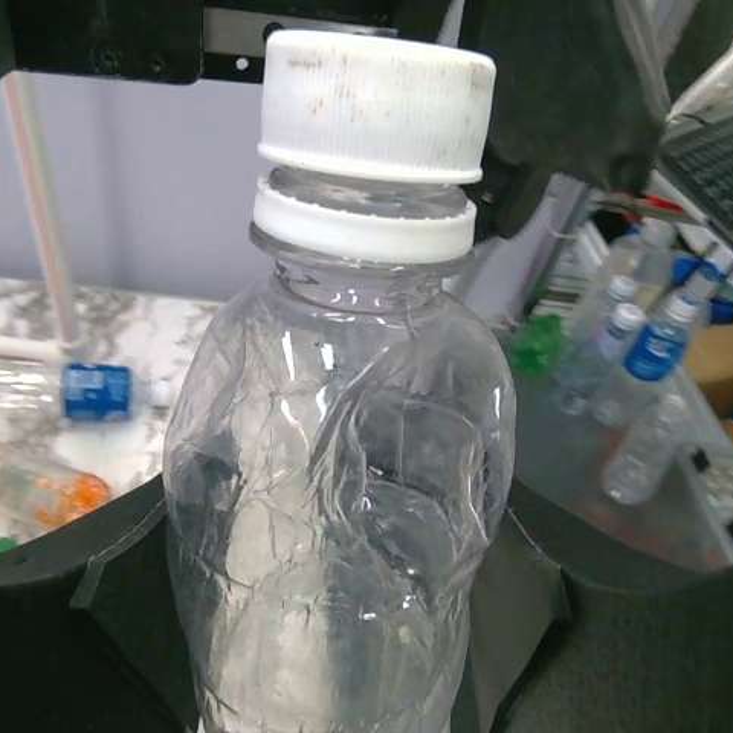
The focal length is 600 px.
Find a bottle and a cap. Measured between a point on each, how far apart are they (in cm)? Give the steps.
Bottle: at (339, 442), depth ≈ 7.7 cm
Cap: at (370, 107), depth ≈ 6.6 cm
Gap across the image ≈ 3.9 cm
Depth gap = 7.7 - 6.6 = 1.1 cm
Distance = √(gap across the image² + depth gap²) = √(3.9² + 1.1²) = 4.1 cm
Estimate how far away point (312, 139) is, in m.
0.069
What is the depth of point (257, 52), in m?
0.150
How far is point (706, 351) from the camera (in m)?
1.285
